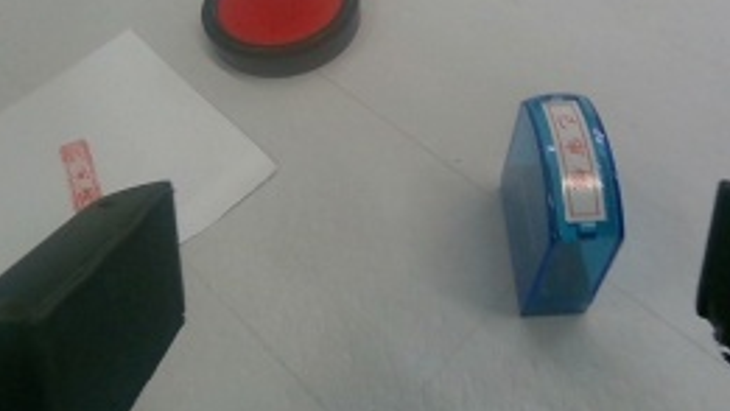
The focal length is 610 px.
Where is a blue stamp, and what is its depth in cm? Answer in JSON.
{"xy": [560, 208], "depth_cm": 15.4}
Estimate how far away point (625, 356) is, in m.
0.187
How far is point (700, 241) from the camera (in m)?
0.206
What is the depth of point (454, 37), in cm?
26.4
